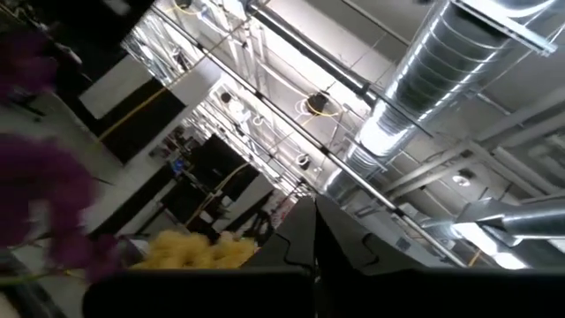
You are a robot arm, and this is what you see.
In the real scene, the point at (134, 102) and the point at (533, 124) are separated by 5.67m, point to point.
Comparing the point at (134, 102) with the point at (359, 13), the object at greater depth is the point at (134, 102).
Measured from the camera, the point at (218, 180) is 2.94m away.
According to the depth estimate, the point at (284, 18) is 3.35m from the camera.
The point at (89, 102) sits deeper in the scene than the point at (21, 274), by 4.48m.
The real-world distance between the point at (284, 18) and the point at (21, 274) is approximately 3.46m.
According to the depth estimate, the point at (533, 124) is 2.28m from the camera.
